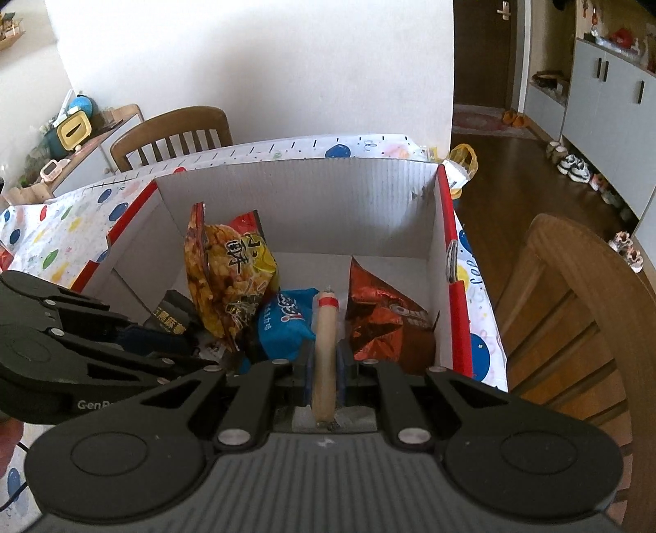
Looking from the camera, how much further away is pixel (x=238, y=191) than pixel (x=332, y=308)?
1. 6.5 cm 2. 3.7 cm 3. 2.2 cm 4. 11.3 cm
4
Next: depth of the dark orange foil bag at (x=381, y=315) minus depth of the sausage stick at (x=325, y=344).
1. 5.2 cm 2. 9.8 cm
1
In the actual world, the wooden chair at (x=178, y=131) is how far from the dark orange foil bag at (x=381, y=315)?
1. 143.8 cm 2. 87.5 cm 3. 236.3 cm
2
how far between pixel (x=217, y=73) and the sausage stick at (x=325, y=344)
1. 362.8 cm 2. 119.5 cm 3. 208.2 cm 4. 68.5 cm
2
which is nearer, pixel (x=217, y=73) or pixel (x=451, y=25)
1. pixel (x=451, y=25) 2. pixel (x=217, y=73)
1
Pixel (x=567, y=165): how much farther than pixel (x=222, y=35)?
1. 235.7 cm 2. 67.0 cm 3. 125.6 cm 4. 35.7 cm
2
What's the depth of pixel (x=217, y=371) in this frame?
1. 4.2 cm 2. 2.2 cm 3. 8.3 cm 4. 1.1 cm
3
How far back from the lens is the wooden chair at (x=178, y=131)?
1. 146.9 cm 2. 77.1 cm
2
